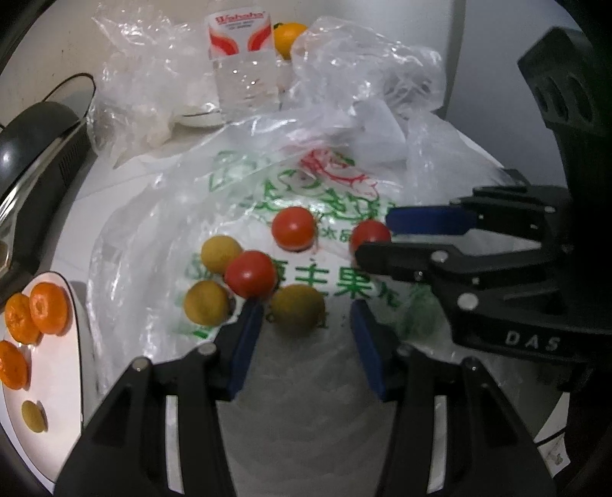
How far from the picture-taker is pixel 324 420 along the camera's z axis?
91 millimetres

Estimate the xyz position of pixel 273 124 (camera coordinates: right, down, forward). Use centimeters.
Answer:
(-2.1, -8.4, 14.4)

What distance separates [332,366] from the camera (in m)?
0.109

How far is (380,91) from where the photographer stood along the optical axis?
0.516 feet

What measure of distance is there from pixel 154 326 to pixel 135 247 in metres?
0.046

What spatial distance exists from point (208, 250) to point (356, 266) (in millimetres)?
92

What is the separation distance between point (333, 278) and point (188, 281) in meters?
0.091

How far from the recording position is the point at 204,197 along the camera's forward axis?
0.155 meters

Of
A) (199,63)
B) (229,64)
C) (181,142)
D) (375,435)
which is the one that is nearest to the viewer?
(375,435)

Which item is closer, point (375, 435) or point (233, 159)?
point (375, 435)

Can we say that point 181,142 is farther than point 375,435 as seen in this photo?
Yes

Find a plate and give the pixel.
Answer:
(82, 333)

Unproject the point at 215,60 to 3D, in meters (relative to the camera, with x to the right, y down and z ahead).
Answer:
(-0.077, -0.164, 0.146)

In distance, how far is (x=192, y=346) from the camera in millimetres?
112

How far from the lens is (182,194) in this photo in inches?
5.61

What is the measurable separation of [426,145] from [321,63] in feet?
0.353

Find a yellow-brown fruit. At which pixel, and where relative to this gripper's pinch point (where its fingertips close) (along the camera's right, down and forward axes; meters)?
[298, 310], offset (-0.002, -0.005, -0.023)

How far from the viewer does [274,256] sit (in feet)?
0.497

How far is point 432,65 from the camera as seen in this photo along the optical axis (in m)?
0.130
